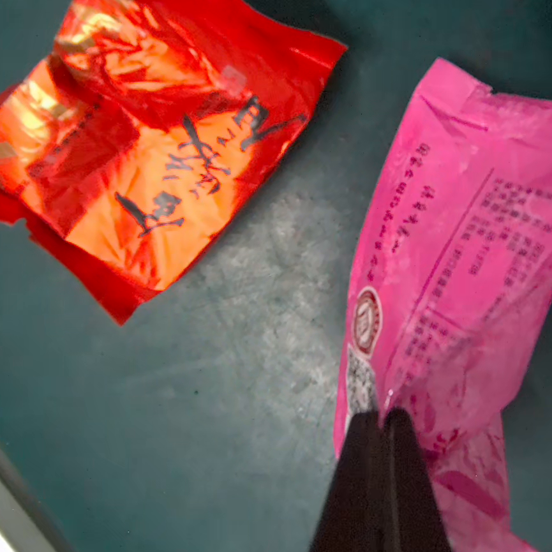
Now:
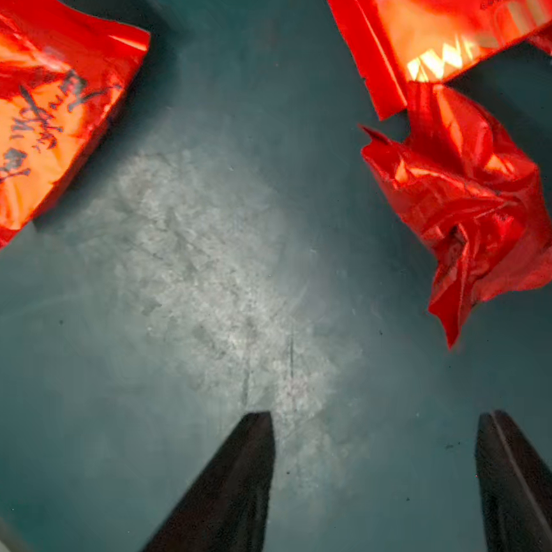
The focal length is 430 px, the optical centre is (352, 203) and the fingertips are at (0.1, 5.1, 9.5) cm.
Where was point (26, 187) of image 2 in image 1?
[177, 240]
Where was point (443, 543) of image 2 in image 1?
out of view
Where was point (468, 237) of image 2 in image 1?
out of view
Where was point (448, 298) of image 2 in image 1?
out of view
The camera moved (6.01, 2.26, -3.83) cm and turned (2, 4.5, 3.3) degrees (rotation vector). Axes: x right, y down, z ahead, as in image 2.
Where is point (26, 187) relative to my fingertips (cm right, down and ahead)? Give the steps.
In image 1: (177, 240)
Lens distortion: small
Without the rotation = (177, 240) rotated by (-2, -4.5, -3.3) degrees = (138, 268)
Disparity in x = 138 - 26 = 112 px
Pixels from centre = 138 - 352 = -214 px
Depth = (focal length · move right - pixels from centre · move ahead) / disparity = (430 · 6.01 - (-214) · (-3.83)) / 112 = (2584.3 - 819.62) / 112 = 1764.68 / 112 = 15.8 cm
Right of the camera = (x - centre x) · depth / focal length = (26 - 352) · 15.8 / 430 = -12.0 cm
Down from the camera = (y - centre y) · depth / focal length = (187 - 203) · 15.8 / 430 = -0.6 cm
From the fingertips = (right, down, depth) - fingertips = (-12.0, -0.6, 15.8) - (0.1, 5.1, 9.5) = (-12.1, -5.7, 6.3) cm
Between the fingers? no
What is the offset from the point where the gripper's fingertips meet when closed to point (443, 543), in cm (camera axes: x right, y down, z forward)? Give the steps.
In image 1: out of view, so can't triangulate
Depth by eye ≈ 19.1 cm
Right of the camera ≈ 4.0 cm
Down from the camera ≈ 14.1 cm
From the fingertips = (right, down, depth) - fingertips = (4.0, 14.1, 19.1) - (0.1, 5.1, 9.5) = (3.9, 9.0, 9.6) cm
Between the fingers? no
